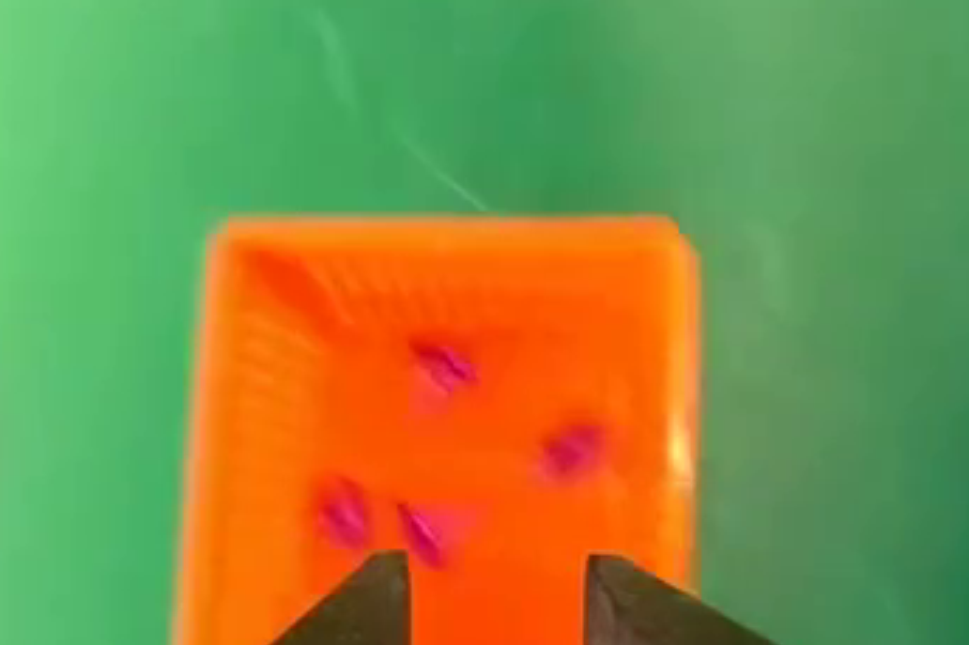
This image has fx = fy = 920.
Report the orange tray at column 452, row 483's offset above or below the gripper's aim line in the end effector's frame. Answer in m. 0.047 m down
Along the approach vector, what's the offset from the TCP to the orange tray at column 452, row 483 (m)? Around 0.143 m
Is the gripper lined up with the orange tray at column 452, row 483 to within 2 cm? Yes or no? No
